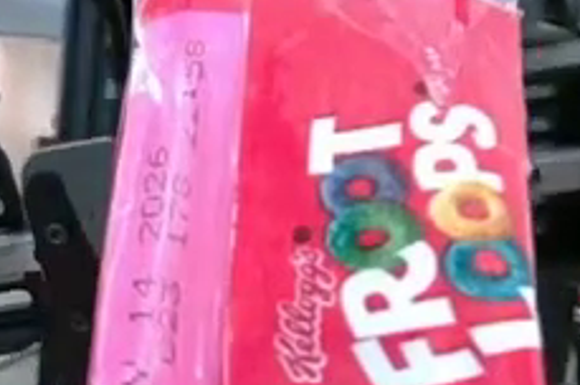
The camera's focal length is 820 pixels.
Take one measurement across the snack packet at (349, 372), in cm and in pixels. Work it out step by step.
Real span ~ 3.8 cm
Edge pixels: (90, 382), (540, 366)
Span in the image = sqrt((540 - 90)**2 + (382 - 366)**2) = 450 px
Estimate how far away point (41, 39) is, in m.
4.363
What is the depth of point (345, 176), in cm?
7.4
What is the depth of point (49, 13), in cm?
434.4
